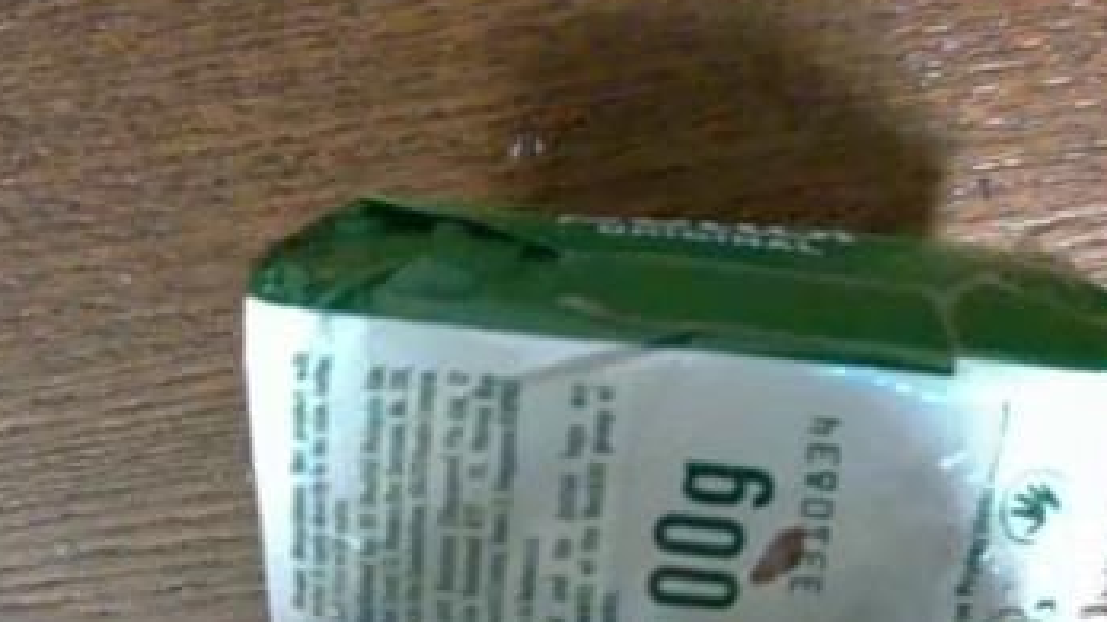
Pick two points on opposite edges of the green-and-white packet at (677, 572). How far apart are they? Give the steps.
True span ≈ 4.7 cm
Opposite edges: (266, 572), (1070, 572)
Apparent span = 1070 - 266 = 804 px
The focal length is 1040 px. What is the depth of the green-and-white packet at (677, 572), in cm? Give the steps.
Distance from the camera = focal length × true span / apparent span = 1040 × 4.7 / 804 = 6.1 cm
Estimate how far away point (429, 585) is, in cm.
6.0
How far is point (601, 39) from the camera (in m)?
0.09
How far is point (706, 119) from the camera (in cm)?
8.7
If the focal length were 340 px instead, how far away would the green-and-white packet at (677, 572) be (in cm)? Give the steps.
Distance from the camera = focal length × true span / apparent span = 340 × 4.7 / 804 = 2.0 cm
